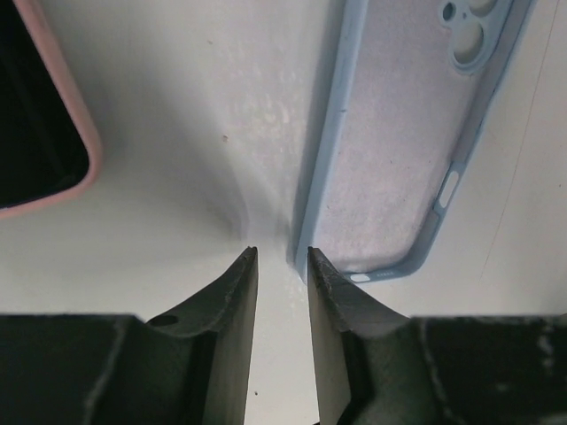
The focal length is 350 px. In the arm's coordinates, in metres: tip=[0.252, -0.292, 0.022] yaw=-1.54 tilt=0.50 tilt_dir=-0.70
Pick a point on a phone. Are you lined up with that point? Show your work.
Phone: at (50, 142)
Where the gripper would land: (268, 231)
Error right in the picture ≈ -0.071 m
Error up in the picture ≈ 0.056 m
Picture right, in the arm's axes = (cos(yaw), sin(yaw)) = (cos(-1.54), sin(-1.54)) = (0.031, -1.000)
Picture up, in the arm's axes = (-sin(yaw), cos(yaw)) = (1.000, 0.031)
Move = error right × picture right + error up × picture up = -0.071 × (0.031, -1.000) + 0.056 × (1.000, 0.031) = (0.054, 0.073) m
Goal = tip + move = (0.252, -0.292) + (0.054, 0.073) = (0.306, -0.219) m
Length of the move = √(0.054² + 0.073²) = 0.091 m
Lined up (within 0.02 m)? 0.091 ≥ 0.02, so no
